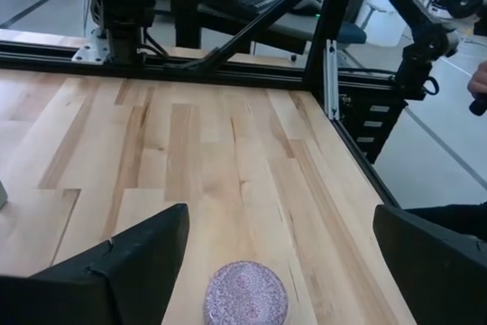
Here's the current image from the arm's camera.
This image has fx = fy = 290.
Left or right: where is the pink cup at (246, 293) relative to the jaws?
left

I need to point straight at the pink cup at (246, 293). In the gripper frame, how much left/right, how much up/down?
left 1.8cm, down 10.7cm

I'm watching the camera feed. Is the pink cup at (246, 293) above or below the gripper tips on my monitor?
below

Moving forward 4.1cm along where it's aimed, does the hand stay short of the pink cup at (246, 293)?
yes

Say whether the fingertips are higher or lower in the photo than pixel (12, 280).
higher

